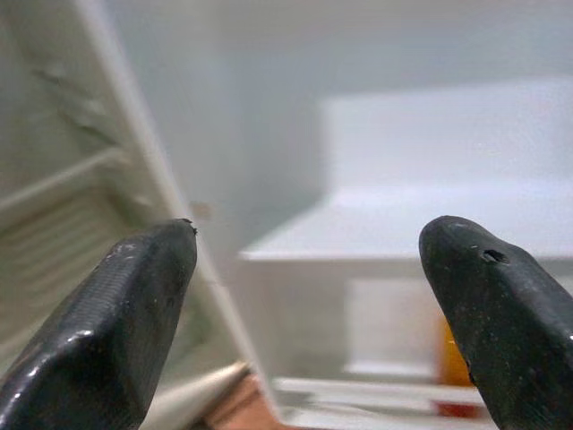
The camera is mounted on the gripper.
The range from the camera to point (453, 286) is 8 cm.
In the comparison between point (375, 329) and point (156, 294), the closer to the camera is point (156, 294).
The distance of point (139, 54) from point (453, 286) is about 20 cm.
